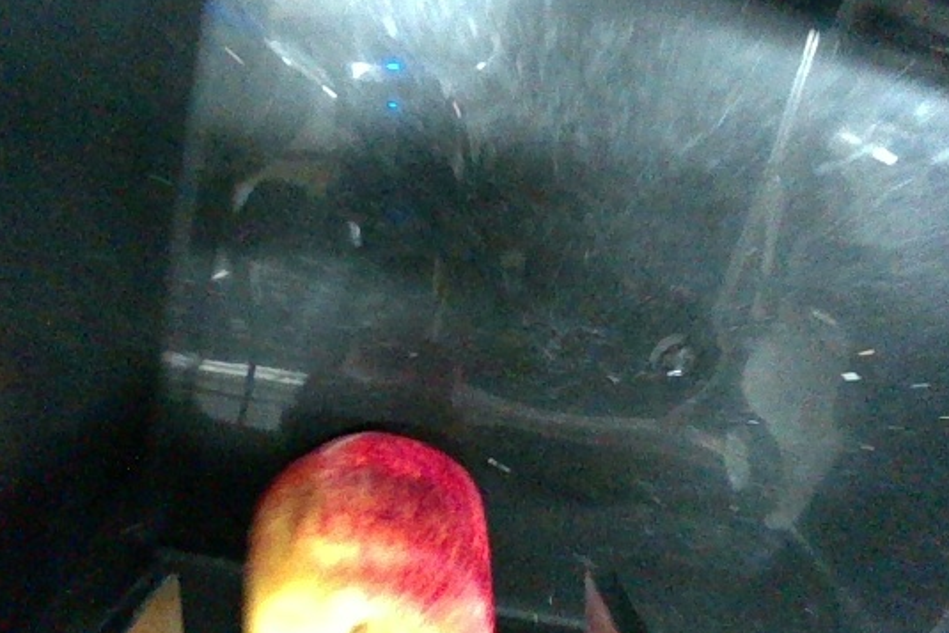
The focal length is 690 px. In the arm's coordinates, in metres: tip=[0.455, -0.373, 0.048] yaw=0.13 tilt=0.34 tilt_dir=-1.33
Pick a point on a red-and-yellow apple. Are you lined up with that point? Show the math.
Red-and-yellow apple: at (371, 586)
Going straight down, the gripper lands at: (386, 561)
Gap right in the image ≈ -0.004 m
Gap up in the image ≈ -0.005 m
Image right, in the arm's axes = (cos(yaw), sin(yaw)) = (cos(0.13), sin(0.13)) = (0.992, 0.130)
Image up, in the arm's axes = (-sin(yaw), cos(yaw)) = (-0.130, 0.992)
Move = gap right × image right + gap up × image up = -0.004 × (0.992, 0.130) + (-0.005) × (-0.130, 0.992) = (-0.003, -0.005) m
Goal = tip + move = (0.455, -0.373) + (-0.003, -0.005) = (0.452, -0.378) m
Length of the move = √((-0.003)² + (-0.005)²) = 0.006 m
Lined up (within 0.02 m)? 0.006 < 0.02, so yes
